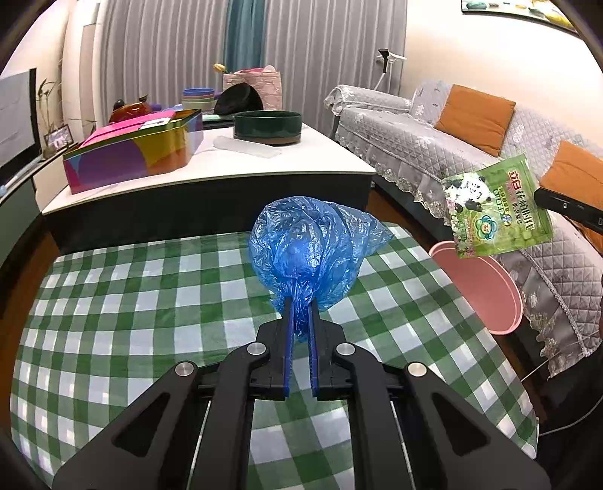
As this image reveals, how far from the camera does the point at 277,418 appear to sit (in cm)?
15.9

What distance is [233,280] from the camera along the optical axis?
281mm

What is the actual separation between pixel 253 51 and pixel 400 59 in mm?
1372

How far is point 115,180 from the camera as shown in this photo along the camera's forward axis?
0.266m

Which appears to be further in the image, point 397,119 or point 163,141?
point 397,119

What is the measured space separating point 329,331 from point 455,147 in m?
1.017

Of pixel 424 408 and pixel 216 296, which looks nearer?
pixel 424 408

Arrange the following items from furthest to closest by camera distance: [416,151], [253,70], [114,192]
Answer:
[416,151], [253,70], [114,192]

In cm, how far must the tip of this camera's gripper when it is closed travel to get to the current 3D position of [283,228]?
4.7

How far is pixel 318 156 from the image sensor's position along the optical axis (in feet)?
1.229

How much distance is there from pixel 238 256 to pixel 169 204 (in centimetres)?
12.7

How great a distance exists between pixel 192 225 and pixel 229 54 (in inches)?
75.74

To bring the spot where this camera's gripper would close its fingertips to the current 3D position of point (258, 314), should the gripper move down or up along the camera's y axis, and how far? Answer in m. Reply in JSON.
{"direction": "down", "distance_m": 0.041}

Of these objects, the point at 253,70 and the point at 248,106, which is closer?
the point at 248,106

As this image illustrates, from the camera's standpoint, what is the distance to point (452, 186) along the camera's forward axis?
215 mm

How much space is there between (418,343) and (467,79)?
191.3 centimetres

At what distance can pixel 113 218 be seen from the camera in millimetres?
268

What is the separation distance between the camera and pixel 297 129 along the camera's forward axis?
1.387 ft

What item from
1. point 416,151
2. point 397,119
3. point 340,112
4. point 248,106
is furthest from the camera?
point 340,112

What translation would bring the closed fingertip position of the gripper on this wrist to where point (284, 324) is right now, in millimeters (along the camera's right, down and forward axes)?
(-7, -2, -39)

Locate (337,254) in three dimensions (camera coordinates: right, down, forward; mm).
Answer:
(19, 5, 124)

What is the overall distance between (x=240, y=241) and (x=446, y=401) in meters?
0.325

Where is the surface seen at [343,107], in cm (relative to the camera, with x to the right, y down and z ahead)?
(30.2, -100.4, 145.5)

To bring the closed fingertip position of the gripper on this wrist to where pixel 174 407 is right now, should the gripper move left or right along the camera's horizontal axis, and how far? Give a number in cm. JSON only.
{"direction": "left", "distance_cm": 3.4}

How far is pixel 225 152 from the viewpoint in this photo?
0.371 metres

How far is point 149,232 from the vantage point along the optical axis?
30.3 cm

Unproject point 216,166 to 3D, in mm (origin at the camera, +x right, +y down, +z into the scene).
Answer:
(-126, -116, 312)
